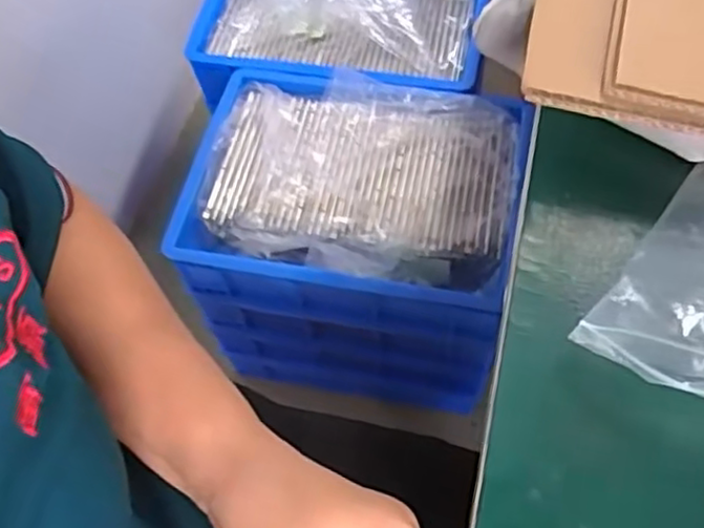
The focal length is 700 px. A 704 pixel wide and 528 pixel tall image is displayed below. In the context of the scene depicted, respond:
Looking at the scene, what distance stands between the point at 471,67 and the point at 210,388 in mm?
750

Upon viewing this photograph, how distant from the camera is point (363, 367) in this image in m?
1.029

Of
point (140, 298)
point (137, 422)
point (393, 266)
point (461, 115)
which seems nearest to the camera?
point (137, 422)

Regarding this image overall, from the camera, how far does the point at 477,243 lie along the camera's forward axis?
818 mm

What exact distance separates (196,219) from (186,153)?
58.2cm

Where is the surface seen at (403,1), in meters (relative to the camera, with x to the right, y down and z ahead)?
(0.071, -0.361, 0.941)

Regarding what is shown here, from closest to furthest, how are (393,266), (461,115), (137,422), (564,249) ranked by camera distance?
(137,422), (564,249), (393,266), (461,115)

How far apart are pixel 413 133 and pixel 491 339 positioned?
0.278m

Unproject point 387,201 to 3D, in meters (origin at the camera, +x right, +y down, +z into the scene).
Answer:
(0.045, -0.079, 0.865)

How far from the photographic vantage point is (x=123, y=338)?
34.5cm

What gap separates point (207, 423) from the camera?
32.3cm

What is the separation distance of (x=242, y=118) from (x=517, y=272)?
61.1 cm

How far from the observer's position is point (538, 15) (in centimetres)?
43.3

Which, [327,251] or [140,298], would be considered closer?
[140,298]

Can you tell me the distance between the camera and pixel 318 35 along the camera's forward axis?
0.992m

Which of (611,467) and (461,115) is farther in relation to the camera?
(461,115)

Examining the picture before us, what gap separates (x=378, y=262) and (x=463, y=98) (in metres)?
0.262

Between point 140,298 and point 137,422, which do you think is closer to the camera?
point 137,422

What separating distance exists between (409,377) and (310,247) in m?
0.307

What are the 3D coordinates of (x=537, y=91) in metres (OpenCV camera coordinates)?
(0.109, -0.101, 0.402)

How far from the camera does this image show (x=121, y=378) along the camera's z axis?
0.333 metres

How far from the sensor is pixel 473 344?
88.6cm

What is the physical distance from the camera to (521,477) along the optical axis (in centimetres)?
34.5
